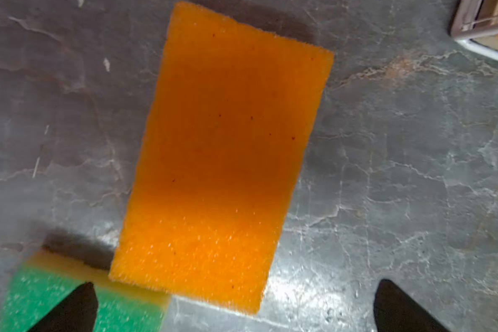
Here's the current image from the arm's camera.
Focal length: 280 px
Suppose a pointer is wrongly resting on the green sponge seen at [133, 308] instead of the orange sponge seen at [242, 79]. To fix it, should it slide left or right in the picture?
right
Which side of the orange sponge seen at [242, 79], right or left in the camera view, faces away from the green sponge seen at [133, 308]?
right
